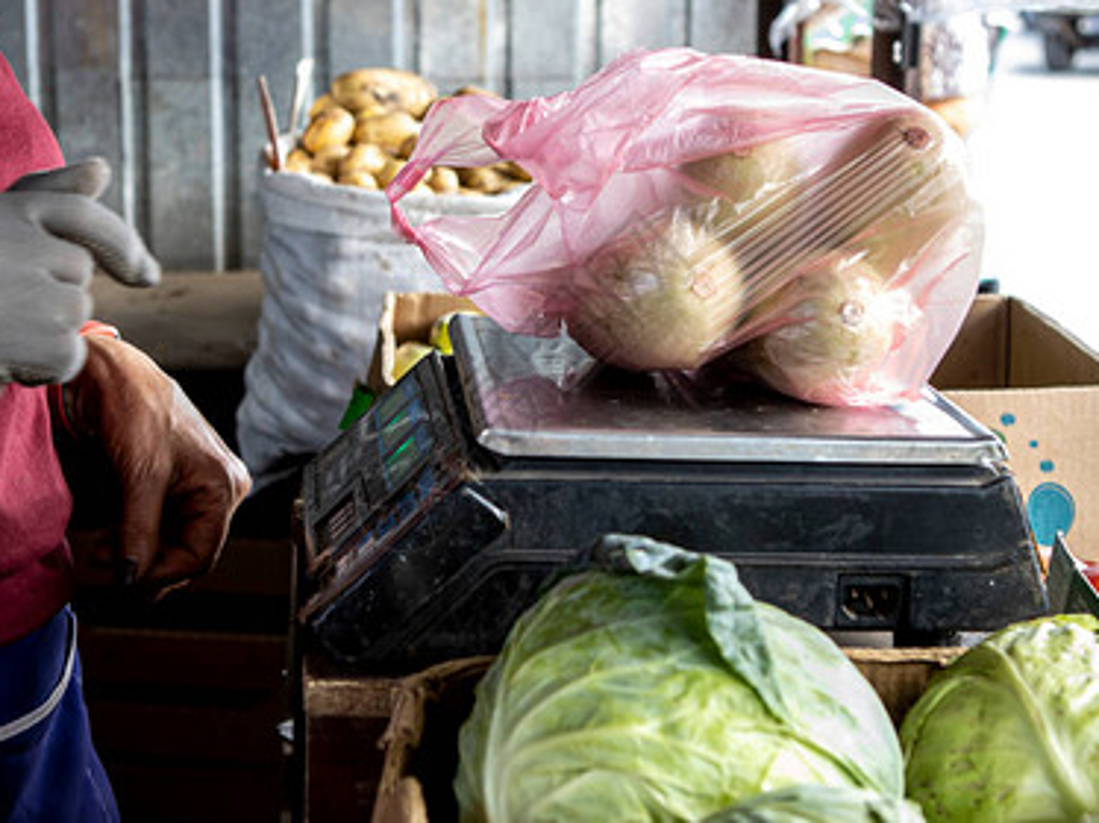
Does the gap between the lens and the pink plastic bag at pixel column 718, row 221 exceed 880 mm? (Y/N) Y
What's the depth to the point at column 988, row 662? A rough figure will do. It's roughly 98 cm from the lens.
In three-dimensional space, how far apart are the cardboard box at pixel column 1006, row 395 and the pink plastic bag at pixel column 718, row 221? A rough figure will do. About 35 cm apart.
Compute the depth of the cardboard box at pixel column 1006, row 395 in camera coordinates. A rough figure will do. 140 cm.
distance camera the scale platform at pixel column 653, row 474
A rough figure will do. Around 105 cm.
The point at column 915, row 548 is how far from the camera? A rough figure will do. It's about 106 cm away.
